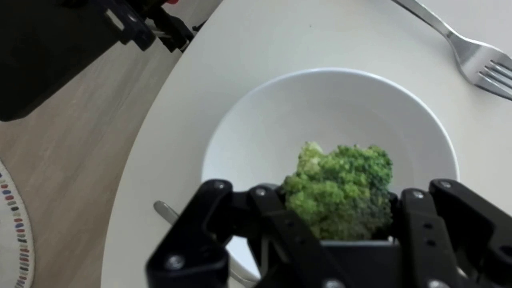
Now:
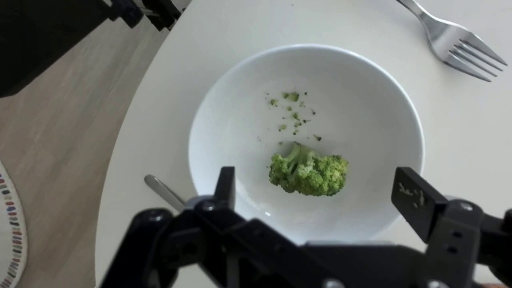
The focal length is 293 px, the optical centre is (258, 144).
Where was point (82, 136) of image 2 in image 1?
[91, 153]
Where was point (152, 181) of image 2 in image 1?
[161, 207]
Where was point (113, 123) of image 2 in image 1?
[123, 139]
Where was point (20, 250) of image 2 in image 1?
[26, 268]
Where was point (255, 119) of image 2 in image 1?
[271, 144]
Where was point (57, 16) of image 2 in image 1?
[69, 40]
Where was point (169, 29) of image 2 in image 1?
[181, 50]
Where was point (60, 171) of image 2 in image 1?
[69, 187]
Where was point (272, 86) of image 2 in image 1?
[289, 110]
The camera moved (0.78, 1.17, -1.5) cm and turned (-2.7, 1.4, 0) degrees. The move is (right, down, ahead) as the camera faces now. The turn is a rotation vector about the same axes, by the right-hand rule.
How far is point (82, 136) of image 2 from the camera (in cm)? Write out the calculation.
In image 1: (91, 153)
Lens distortion: small
Without the rotation = (91, 153) rotated by (2.7, -1.4, 0) degrees = (81, 139)
Disparity in y = 139 - 136 = 3 px, too small to triangulate
Depth ≈ 119.4 cm
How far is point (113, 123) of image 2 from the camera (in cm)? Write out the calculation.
In image 1: (123, 139)
Lens distortion: small
Without the rotation = (123, 139) rotated by (2.7, -1.4, 0) degrees = (114, 125)
Disparity in y = 125 - 123 = 2 px, too small to triangulate
Depth ≈ 115.7 cm
